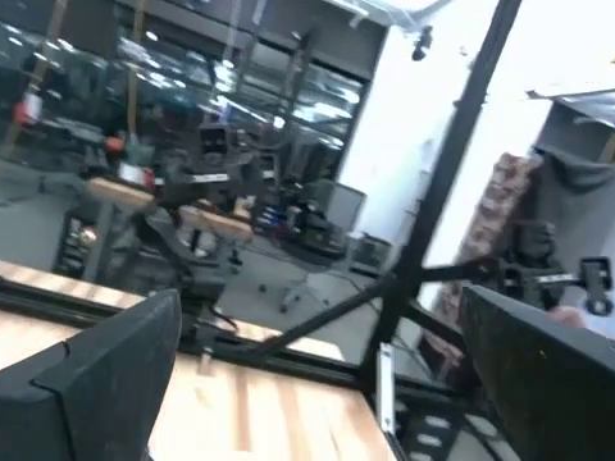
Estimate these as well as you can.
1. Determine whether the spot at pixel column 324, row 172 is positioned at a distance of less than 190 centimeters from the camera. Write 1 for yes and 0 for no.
0
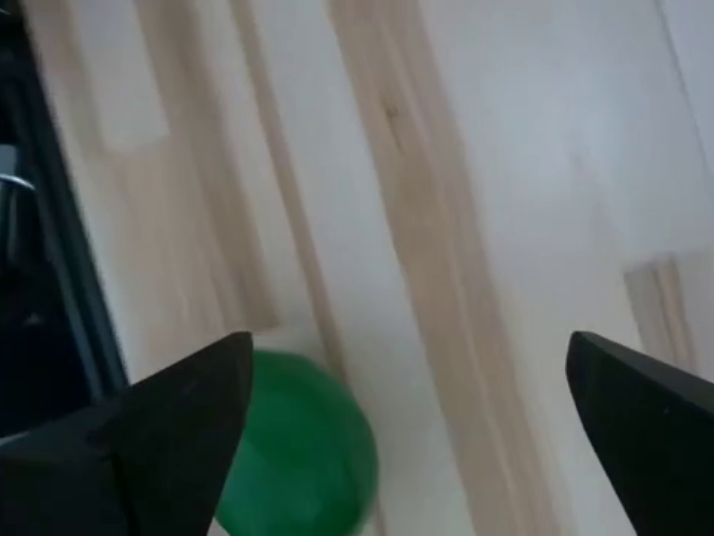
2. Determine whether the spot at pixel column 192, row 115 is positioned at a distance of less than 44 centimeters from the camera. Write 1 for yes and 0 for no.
1
